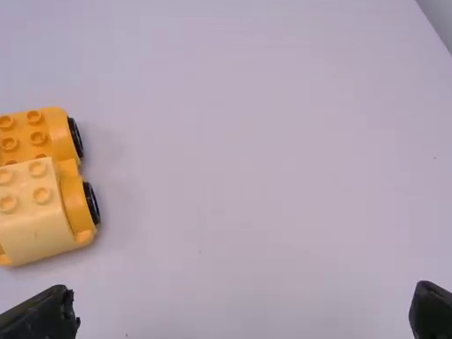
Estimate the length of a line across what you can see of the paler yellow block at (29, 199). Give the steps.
Physical size ≈ 5.2 cm
Edges: (19, 163), (46, 256)
Size in pixels = √((46 − 19)² + (256 − 163)²) = 97 px
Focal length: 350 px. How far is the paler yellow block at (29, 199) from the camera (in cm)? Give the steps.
Depth = focal length × physical size ÷ size in pixels = 350 × 5.2 ÷ 97 = 18.8 cm
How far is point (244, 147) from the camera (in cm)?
26.3
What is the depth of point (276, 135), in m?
0.27
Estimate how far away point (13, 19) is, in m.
0.27
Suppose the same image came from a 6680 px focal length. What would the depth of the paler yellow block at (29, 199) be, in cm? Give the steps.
Depth = focal length × physical size ÷ size in pixels = 6680 × 5.2 ÷ 97 = 358.1 cm
